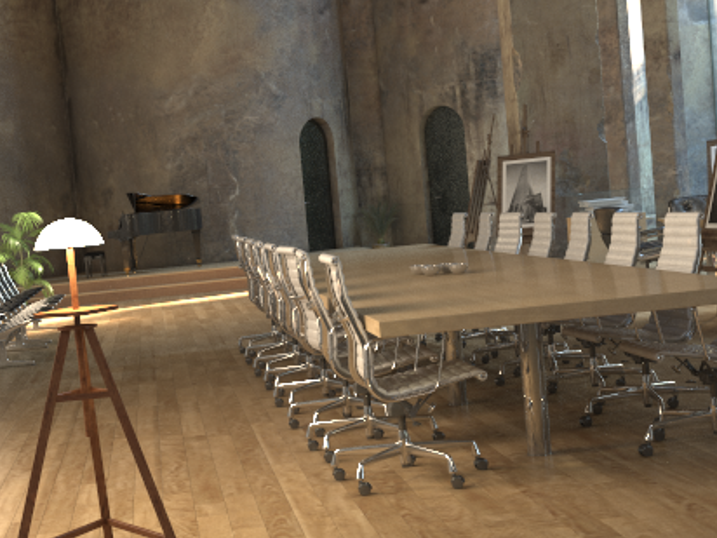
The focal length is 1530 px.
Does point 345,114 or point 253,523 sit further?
point 345,114

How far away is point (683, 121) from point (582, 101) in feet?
4.25

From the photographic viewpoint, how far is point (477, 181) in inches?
776

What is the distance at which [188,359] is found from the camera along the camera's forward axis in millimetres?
12990

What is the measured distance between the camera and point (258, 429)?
28.3 ft

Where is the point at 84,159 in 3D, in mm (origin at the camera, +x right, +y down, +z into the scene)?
(-4789, -1915, 26487)

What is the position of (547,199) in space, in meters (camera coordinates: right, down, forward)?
(2.13, -0.78, 17.86)

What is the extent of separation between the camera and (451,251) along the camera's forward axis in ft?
38.8

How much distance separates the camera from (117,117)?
2579 cm

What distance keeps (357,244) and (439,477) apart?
817 inches

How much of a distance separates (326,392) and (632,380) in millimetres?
1836

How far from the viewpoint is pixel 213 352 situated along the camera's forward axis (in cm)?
1342

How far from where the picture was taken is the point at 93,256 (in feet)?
78.5

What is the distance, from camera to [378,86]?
2781 cm

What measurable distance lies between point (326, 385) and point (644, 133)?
740 inches

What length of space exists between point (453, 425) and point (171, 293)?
1518 centimetres

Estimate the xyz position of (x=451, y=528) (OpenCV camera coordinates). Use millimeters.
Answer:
(344, 971, 5740)

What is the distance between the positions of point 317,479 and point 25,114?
1994 cm

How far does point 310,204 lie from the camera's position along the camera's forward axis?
2649 cm
